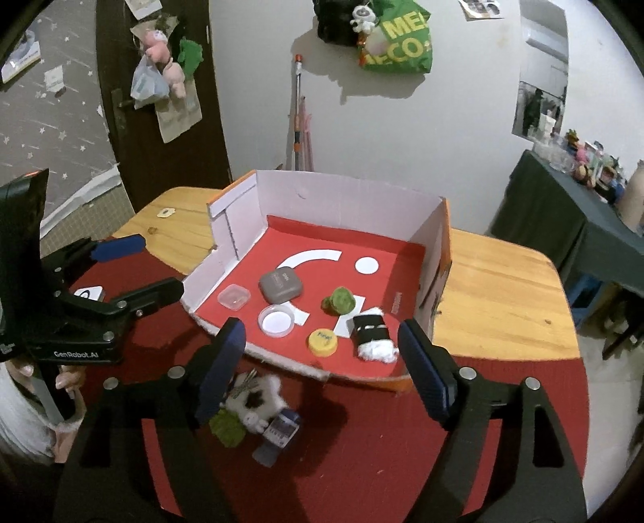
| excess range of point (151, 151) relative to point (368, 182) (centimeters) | 69.8 |
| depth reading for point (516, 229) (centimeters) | 93.1 |
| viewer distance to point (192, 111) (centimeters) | 116.0 |
